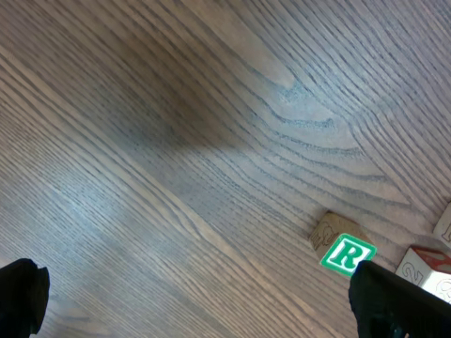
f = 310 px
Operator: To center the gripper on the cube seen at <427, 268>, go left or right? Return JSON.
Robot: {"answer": "right"}
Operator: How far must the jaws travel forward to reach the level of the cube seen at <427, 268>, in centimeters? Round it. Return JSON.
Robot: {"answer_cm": 10}
